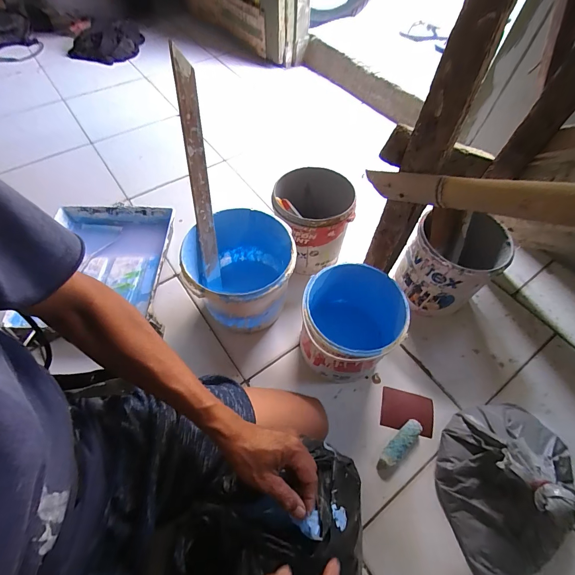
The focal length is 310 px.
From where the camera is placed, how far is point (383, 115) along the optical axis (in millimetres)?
1120

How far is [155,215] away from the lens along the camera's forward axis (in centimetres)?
79.1

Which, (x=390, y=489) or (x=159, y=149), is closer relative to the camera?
(x=390, y=489)

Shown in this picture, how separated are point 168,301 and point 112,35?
3.484ft

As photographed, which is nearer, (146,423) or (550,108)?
(146,423)

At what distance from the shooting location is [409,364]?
2.184 feet

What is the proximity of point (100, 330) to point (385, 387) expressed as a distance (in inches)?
20.85

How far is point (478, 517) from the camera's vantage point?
50.5 centimetres

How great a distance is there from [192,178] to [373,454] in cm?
59.2

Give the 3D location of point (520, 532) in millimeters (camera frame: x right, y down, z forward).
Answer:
(358, 377, 481)

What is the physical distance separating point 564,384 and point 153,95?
1.437 m

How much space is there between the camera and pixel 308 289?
0.553 meters

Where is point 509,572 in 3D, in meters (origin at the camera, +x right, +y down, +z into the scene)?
(0.339, 0.433, 0.477)

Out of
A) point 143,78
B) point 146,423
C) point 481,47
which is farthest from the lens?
point 143,78

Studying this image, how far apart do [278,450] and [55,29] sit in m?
1.707

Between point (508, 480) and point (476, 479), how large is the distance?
46 mm

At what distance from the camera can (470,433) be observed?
1.782 feet

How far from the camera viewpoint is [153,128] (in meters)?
1.016

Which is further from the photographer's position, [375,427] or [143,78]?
[143,78]

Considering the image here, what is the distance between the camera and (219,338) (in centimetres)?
70.8

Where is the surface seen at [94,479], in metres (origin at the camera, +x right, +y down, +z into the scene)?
(-0.215, 0.214, 0.349)

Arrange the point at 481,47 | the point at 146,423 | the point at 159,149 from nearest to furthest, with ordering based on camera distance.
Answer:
the point at 481,47 → the point at 146,423 → the point at 159,149

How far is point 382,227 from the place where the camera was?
59.2 cm
